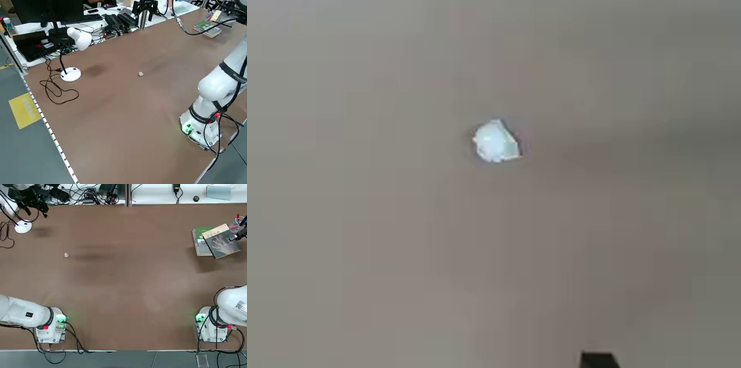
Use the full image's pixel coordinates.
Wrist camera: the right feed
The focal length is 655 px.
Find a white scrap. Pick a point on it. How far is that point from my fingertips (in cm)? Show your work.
Where the fingertips would meet: pixel (392, 361), depth ≈ 15.6 cm
White scrap: pixel (498, 144), depth ≈ 52.0 cm
Ahead = object depth - fingertip depth = 52.0 - 15.6 = 36.4 cm
Right of the fingertips ≈ 6.5 cm
Down from the fingertips ≈ -5.6 cm
Distance = √(ahead² + right² + down²) = √(36.4² + 6.5² + (-5.6)²) = 37.4 cm
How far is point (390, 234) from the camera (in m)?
0.556
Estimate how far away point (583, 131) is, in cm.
51.6
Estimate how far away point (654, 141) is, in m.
0.513
